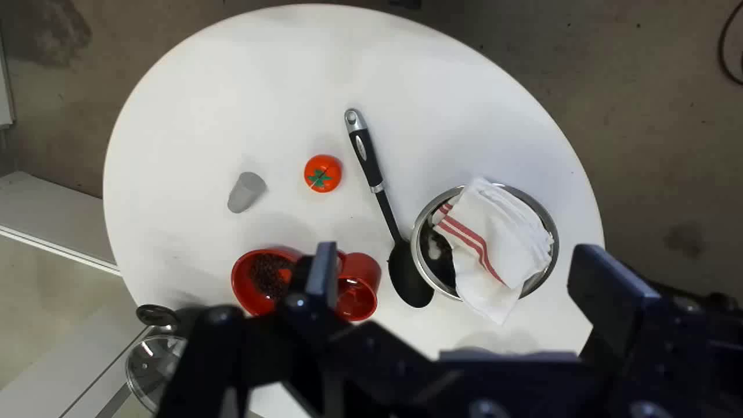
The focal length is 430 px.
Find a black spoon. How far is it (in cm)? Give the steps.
Location: (414, 289)
Opposite edges: (344, 117), (420, 306)
Size in pixels = √((420 - 344)² + (306 - 117)²) = 204 px
True size ≈ 33.4 cm
Distance from the camera = focal length · true size / size in pixels = 430 · 33.4 / 204 = 70.4 cm
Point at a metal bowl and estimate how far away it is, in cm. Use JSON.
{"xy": [532, 283], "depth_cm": 56.6}
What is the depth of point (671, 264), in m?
1.369
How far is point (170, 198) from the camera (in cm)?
77.9
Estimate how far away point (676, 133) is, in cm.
119.5
